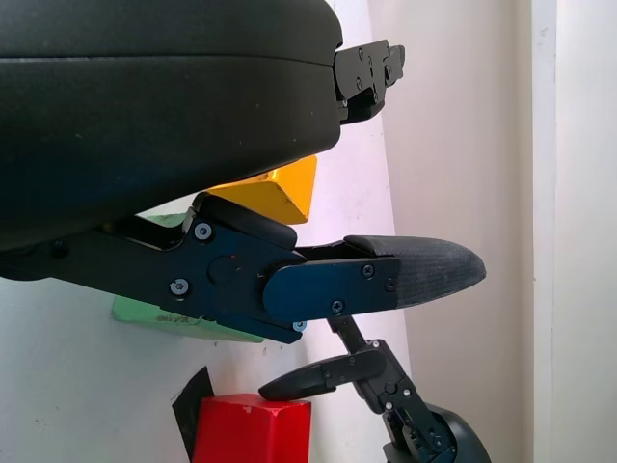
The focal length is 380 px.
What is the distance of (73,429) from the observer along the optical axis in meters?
0.140

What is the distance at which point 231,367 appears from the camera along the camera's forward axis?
0.765 ft

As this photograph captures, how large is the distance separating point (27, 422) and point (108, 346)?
35mm

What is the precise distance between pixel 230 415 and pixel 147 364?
0.052 meters

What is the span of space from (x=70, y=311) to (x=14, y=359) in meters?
0.023

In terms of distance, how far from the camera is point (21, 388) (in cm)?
12.7

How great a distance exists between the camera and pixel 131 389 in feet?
0.534

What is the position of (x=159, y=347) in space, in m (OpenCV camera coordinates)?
(-0.071, 0.057, 0.180)

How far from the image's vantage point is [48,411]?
13.3cm

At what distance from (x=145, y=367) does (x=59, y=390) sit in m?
0.038

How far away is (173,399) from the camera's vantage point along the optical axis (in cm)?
18.5

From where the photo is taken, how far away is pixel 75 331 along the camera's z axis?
144mm

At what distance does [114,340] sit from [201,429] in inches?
2.94

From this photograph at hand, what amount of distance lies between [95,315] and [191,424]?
0.275 feet

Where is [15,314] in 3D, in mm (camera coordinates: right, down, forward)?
(-99, 29, 127)

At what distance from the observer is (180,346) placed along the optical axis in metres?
0.194

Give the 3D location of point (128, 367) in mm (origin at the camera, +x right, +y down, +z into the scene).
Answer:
(-77, 61, 163)

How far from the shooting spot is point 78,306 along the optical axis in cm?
14.5
